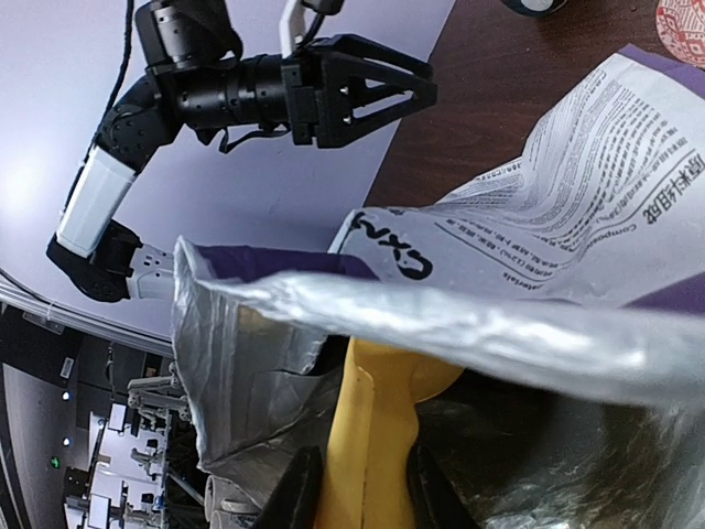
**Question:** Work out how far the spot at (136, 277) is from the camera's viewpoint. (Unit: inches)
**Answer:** 17.0 in

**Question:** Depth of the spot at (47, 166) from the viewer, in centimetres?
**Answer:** 50.5 cm

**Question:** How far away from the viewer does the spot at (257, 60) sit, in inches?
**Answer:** 9.9 in

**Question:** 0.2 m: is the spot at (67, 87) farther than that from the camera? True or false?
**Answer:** true

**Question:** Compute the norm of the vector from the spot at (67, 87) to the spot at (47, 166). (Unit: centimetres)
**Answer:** 14.9 cm

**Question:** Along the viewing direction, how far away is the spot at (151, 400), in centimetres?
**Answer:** 113.3 cm

